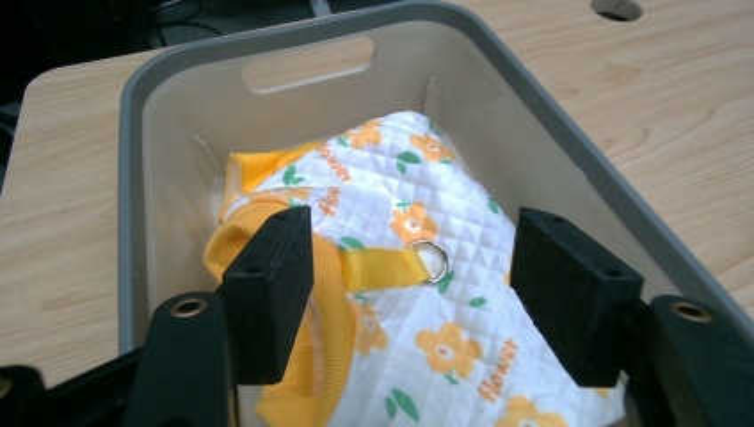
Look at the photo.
depth to the yellow strap at (377, 269):
181 millimetres.
the garment at (449, 362) depth (from camera):
174 millimetres.
required jaw opening for the yellow strap at (377, 269):
18 millimetres.
